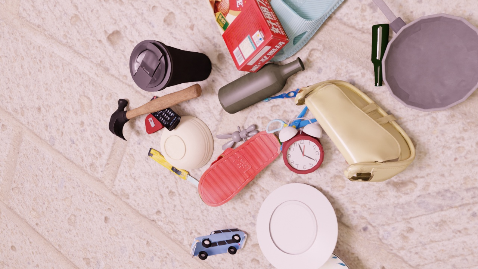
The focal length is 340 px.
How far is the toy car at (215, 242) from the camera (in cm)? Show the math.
Edges: (191, 249), (246, 238)
Physical span across the line of sight ≈ 14.7 cm
Span in the image = √((246 − 191)² + (249 − 238)²) = 56 px
Distance = focal length × physical span ÷ span in the image = 340 × 14.7 ÷ 56 = 89.2 cm
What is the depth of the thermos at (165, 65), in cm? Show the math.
Edges: (130, 55), (208, 76)
Physical span across the line of sight ≈ 18.7 cm
Span in the image = √((208 − 130)² + (76 − 55)²) = 81 px
Distance = focal length × physical span ÷ span in the image = 340 × 18.7 ÷ 81 = 78.5 cm
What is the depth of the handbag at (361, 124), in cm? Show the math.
Edges: (322, 81), (390, 178)
Physical span across the line of sight ≈ 23.5 cm
Span in the image = √((390 − 322)² + (178 − 81)²) = 118 px
Distance = focal length × physical span ÷ span in the image = 340 × 23.5 ÷ 118 = 67.7 cm
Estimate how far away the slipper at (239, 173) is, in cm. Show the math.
Edges: (202, 200), (273, 134)
Physical span across the line of sight ≈ 24.4 cm
Span in the image = √((273 − 202)² + (200 − 134)²) = 97 px
Distance = focal length × physical span ÷ span in the image = 340 × 24.4 ÷ 97 = 85.5 cm
